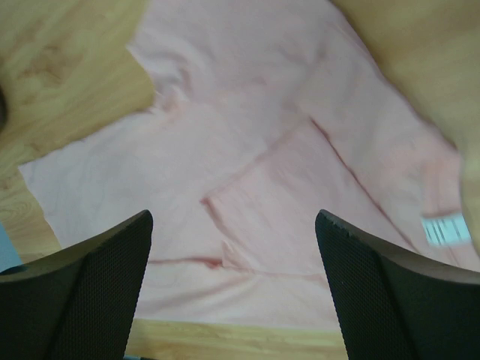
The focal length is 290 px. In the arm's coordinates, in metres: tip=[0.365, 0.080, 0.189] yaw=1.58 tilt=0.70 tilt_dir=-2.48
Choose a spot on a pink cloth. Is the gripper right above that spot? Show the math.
Pink cloth: pixel (242, 71)
Going straight down, the gripper lands at: (313, 149)
Error right in the image ≈ -0.079 m
Error up in the image ≈ 0.076 m
Image right, in the arm's axes = (cos(yaw), sin(yaw)) = (cos(1.58), sin(1.58)) = (-0.009, 1.000)
Image up, in the arm's axes = (-sin(yaw), cos(yaw)) = (-1.000, -0.009)
Move = error right × image right + error up × image up = -0.079 × (-0.009, 1.000) + 0.076 × (-1.000, -0.009) = (-0.075, -0.080) m
Target = tip + move = (0.365, 0.080) + (-0.075, -0.080) = (0.290, 0.000) m
Distance to move = √((-0.075)² + (-0.080)²) = 0.110 m
Lined up (within 0.02 m)? 0.110 ≥ 0.02, so no
